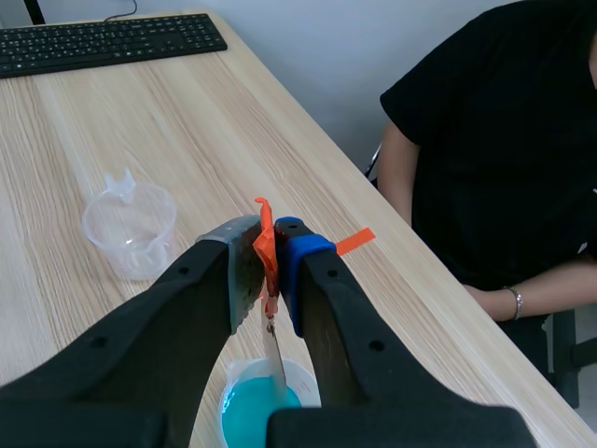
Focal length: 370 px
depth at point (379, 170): 76.8 cm
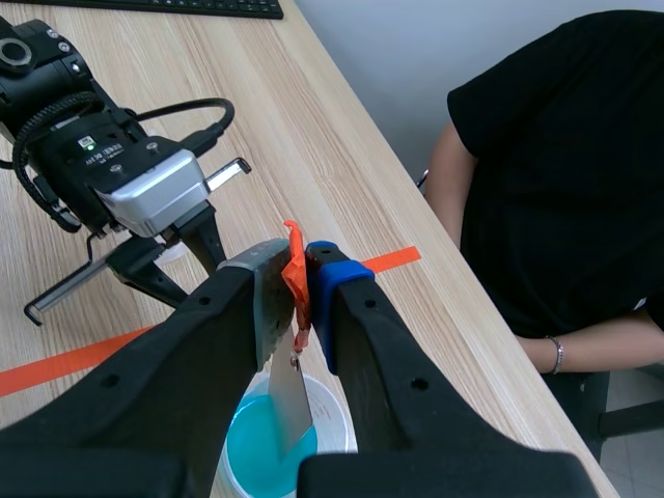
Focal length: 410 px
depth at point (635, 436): 140.9 cm
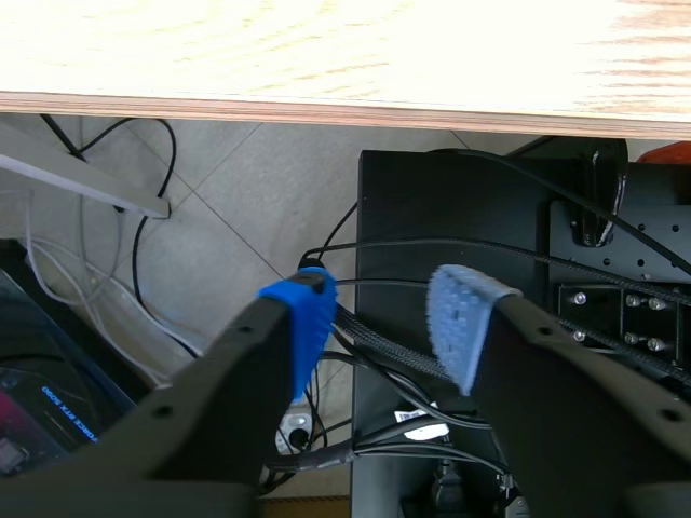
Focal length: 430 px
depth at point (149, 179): 82.4 cm
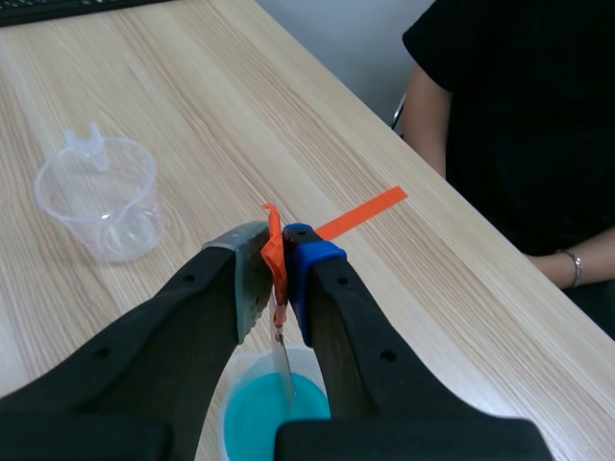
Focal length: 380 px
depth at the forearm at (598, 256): 56.8 cm
